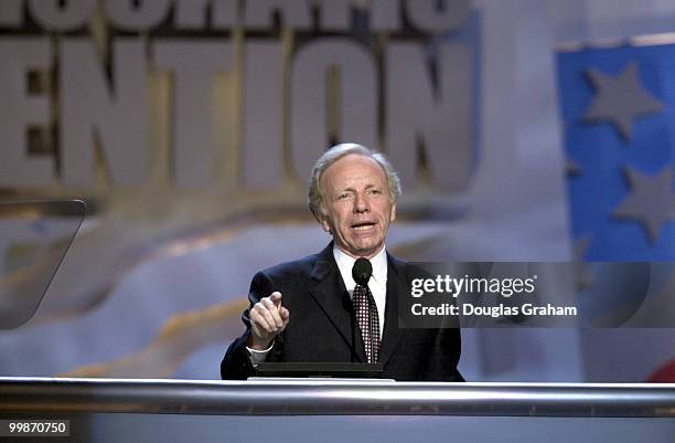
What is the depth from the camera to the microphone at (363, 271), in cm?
1342.2
